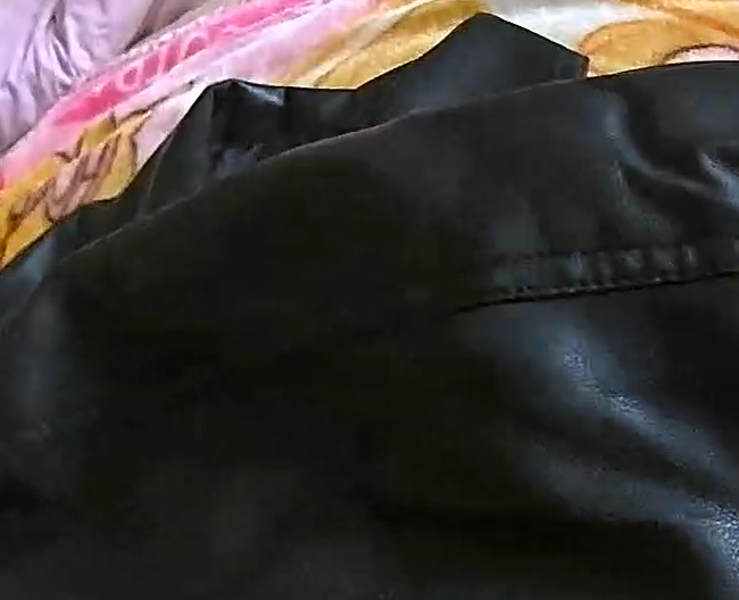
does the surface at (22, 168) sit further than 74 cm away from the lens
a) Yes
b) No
b
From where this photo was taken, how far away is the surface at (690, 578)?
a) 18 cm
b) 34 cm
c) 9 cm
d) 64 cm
c
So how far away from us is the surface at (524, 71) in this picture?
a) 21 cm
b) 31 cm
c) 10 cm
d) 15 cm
a
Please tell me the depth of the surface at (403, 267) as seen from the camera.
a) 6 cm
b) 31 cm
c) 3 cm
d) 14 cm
d
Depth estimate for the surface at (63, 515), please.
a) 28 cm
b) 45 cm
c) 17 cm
c
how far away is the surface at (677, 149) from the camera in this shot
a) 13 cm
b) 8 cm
a
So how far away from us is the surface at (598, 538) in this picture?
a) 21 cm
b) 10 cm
b
